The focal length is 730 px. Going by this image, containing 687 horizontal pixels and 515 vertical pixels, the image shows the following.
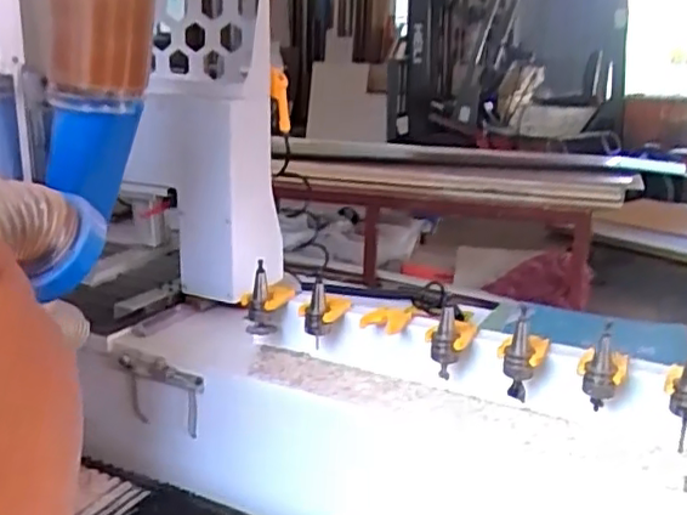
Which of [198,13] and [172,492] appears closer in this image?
[172,492]

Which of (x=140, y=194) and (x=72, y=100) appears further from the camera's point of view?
(x=140, y=194)

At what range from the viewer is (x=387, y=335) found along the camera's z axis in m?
1.376

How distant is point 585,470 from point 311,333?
0.543 meters

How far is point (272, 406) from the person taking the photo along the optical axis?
142.1 centimetres

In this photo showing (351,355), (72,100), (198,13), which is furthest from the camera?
(198,13)

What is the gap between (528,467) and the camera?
1251 mm

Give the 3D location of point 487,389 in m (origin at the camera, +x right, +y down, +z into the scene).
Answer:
(0.266, 0.244, 1.343)

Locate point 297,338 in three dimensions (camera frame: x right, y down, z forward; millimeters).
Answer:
(-88, 156, 1404)

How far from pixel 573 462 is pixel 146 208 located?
1047mm

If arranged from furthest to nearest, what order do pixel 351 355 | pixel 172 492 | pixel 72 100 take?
pixel 351 355 → pixel 172 492 → pixel 72 100

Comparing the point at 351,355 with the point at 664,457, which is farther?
the point at 351,355

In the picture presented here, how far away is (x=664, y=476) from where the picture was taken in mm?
1120

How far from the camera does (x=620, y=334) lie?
1515mm

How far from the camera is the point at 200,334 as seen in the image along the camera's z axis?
1595 millimetres

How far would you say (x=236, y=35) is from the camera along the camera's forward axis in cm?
169.4

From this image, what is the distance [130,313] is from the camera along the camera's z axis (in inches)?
63.49

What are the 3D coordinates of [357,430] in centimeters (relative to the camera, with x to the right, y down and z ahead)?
(2.7, 33.2, 139.3)

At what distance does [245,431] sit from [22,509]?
126.1cm

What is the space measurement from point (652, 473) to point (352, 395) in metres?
0.525

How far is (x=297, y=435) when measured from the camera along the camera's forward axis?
4.744 ft

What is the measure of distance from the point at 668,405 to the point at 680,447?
6.6 centimetres

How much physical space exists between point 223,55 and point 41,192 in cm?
88.7
